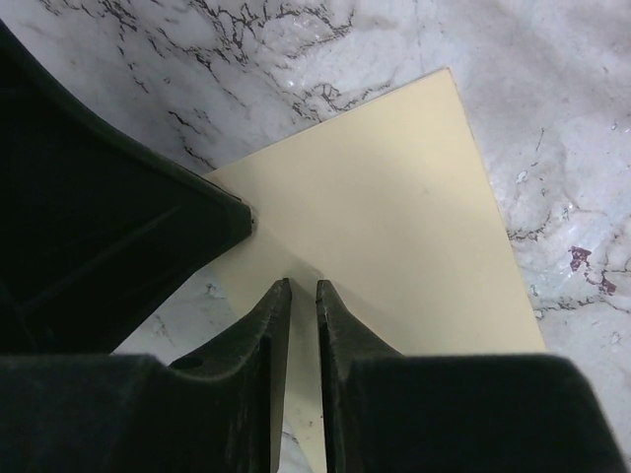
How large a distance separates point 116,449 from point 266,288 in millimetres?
124

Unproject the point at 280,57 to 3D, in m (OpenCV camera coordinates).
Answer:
(-0.014, -0.065, 0.137)

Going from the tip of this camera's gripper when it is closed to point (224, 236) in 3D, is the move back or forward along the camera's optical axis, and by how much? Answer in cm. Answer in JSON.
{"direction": "back", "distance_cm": 1.8}

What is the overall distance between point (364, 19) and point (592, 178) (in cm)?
10.1

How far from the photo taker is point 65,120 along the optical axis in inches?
3.04

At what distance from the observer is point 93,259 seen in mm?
91

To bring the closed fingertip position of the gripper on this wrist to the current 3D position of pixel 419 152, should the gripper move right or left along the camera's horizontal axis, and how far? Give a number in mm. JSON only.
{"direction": "right", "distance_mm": 43}

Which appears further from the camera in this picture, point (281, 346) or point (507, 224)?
point (507, 224)

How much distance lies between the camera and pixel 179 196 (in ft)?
0.362

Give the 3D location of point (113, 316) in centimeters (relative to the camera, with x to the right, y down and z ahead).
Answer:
(-5.3, 2.0, 10.0)

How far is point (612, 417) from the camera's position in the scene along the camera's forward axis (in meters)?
0.159

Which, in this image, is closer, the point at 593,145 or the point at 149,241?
the point at 149,241

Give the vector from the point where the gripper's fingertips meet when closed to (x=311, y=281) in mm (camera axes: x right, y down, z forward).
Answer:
(3, -3, 3)

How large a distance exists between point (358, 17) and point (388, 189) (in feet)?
0.200

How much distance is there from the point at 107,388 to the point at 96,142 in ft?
0.231

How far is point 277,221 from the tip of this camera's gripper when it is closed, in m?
0.028

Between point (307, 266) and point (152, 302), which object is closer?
point (152, 302)

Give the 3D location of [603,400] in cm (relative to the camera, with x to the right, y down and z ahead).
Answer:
(11.8, 6.7, 15.8)

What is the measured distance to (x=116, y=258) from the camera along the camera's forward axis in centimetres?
9.7

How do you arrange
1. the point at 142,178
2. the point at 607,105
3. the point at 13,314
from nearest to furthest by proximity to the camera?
1. the point at 13,314
2. the point at 142,178
3. the point at 607,105

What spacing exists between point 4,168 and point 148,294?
0.156ft

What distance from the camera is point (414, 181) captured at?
0.143 m

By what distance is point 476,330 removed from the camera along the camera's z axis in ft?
0.502

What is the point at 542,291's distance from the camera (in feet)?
0.491

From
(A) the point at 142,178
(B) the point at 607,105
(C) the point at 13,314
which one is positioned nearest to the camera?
(C) the point at 13,314

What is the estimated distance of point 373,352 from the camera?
8.0 centimetres

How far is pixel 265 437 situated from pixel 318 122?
104 millimetres
